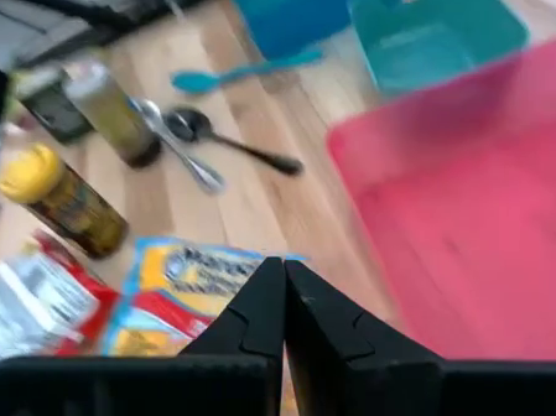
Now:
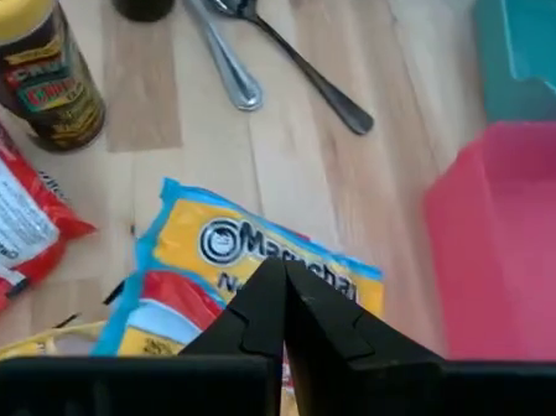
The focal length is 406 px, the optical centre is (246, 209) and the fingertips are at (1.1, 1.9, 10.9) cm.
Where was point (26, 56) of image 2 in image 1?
[57, 200]
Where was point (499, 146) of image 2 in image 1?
[355, 136]
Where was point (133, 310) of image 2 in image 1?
[124, 319]
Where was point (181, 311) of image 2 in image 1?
[153, 313]
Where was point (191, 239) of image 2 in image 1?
[157, 269]
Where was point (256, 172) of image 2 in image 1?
[225, 228]
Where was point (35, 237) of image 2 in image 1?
[83, 305]
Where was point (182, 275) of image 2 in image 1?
[154, 291]
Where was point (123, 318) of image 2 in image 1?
[117, 323]
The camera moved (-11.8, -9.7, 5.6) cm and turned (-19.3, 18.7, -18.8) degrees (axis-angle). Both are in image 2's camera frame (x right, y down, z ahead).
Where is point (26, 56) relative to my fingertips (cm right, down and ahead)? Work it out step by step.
In image 1: (57, 200)
Lens distortion: small
With the camera's turn undone = (57, 200) rotated by (19.3, -18.7, 18.8) degrees = (-129, -79)
Disparity in x = -129 - 26 = -155 px
Pixels from centre = -129 - 246 = -375 px
Depth = (focal length * move right - pixels from centre * move ahead) / disparity = (406 * (-11.8) - (-375) * 5.6) / (-155) = (-4790.8 - (-2100)) / (-155) = -2690.8 / (-155) = 17.4 cm
Right of the camera = (x - centre x) * depth / focal length = (26 - 246) * 17.4 / 406 = -9.4 cm
Down from the camera = (y - centre y) * depth / focal length = (56 - 209) * 17.4 / 406 = -6.6 cm
From the fingertips = (right, down, depth) - fingertips = (-9.4, -6.6, 17.4) - (1.1, 1.9, 10.9) = (-10.5, -8.5, 6.5) cm
Would closing now pinch that exact spot? no
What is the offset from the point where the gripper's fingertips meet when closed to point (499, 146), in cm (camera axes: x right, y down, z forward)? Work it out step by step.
In image 1: (355, 136)
Lens distortion: small
With the camera's turn undone = (355, 136) rotated by (19.3, -18.7, 18.8) degrees = (268, 10)
Disparity in x = 268 - 499 = -231 px
Pixels from centre = 268 - 246 = 22 px
Depth = (focal length * move right - pixels from centre * move ahead) / disparity = (406 * (-11.8) - 22 * 5.6) / (-231) = (-4790.8 - 123.2) / (-231) = -4914 / (-231) = 21.3 cm
Right of the camera = (x - centre x) * depth / focal length = (499 - 246) * 21.3 / 406 = 13.3 cm
Down from the camera = (y - centre y) * depth / focal length = (146 - 209) * 21.3 / 406 = -3.3 cm
From the fingertips = (right, down, depth) - fingertips = (13.3, -3.3, 21.3) - (1.1, 1.9, 10.9) = (12.2, -5.2, 10.4) cm
Would closing now pinch that exact spot? no
